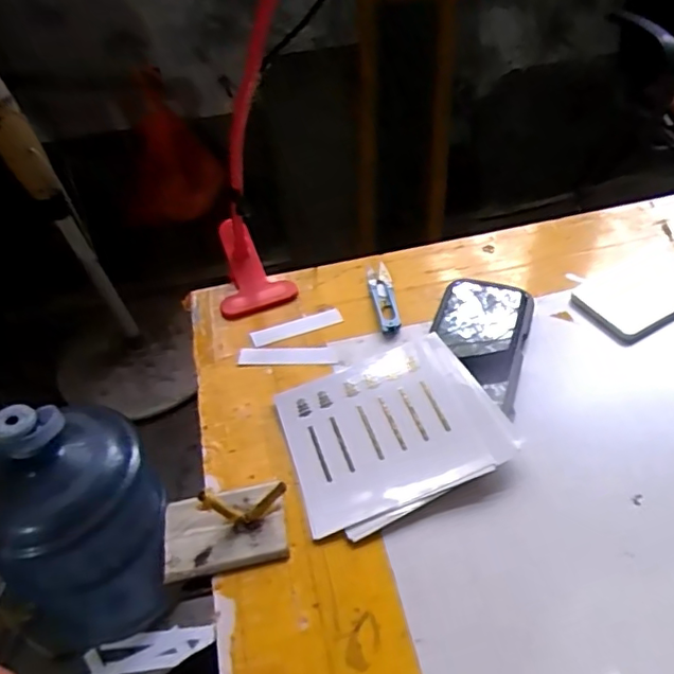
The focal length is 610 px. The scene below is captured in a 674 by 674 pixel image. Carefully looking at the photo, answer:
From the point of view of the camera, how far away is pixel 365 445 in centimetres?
46.6

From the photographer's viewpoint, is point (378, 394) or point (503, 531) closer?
point (503, 531)

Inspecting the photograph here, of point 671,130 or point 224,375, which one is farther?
point 671,130

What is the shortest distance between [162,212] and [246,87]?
3.822 ft

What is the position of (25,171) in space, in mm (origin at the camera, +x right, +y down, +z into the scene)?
(-574, -310, 1154)

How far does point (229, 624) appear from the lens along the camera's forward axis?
389 millimetres

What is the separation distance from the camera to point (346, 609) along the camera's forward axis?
38.8cm

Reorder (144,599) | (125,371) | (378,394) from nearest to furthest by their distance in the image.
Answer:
1. (378,394)
2. (144,599)
3. (125,371)

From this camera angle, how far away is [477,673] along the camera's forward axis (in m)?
0.359

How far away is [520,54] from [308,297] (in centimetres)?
118.5

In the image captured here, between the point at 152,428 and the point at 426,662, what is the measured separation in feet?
3.638

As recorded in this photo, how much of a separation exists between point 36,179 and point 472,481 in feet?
3.492

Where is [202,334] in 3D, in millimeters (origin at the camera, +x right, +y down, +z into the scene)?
(-122, -4, 571)

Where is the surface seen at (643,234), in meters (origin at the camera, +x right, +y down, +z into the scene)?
(0.320, -0.107, 0.605)

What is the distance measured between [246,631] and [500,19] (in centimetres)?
144.4

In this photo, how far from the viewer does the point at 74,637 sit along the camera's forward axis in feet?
3.505

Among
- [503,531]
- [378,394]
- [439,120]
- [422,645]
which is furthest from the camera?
[439,120]

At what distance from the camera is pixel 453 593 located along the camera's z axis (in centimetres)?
39.1

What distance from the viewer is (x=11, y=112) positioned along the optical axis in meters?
1.087

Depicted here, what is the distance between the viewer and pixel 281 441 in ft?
1.574

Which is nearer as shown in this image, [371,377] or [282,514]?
[282,514]

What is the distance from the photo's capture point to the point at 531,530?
1.349ft

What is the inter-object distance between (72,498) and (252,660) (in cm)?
61.0
